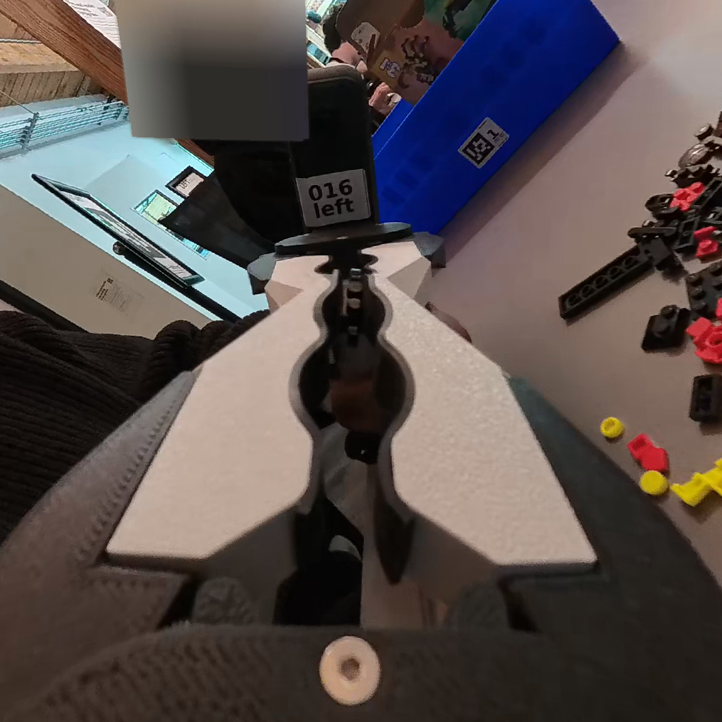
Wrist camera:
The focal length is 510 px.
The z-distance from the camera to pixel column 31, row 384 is 13.4 inches.
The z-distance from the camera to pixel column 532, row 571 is 2.6 inches.
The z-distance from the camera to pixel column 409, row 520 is 2.8 inches.
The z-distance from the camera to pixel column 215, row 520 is 2.8 inches.
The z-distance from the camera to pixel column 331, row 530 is 14.6 inches.
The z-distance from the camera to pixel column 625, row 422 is 7.8 inches.
